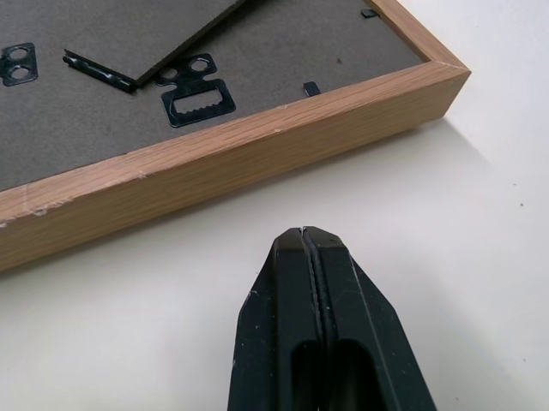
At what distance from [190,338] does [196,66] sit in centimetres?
8.9

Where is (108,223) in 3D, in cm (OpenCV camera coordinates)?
(-4.8, 0.5, 10.1)

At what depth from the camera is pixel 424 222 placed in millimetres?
114

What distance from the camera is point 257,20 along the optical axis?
0.424 ft

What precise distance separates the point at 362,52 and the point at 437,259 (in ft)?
0.251

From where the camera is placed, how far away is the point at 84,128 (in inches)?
4.08

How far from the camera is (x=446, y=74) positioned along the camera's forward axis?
0.111 m

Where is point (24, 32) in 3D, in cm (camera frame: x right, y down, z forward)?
(-9.2, -6.5, 12.5)

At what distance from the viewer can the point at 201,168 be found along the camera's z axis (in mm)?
99

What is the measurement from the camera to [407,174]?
124 millimetres

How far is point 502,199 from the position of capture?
0.119 m

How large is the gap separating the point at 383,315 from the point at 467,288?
0.055m

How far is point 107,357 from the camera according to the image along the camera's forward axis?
9.1cm

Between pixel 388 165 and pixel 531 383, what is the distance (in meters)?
0.077

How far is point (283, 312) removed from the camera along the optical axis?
6.1 cm

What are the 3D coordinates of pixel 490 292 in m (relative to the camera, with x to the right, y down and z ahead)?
(0.067, 0.027, 0.102)

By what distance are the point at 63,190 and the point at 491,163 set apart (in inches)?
5.68

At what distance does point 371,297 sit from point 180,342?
5.5 cm
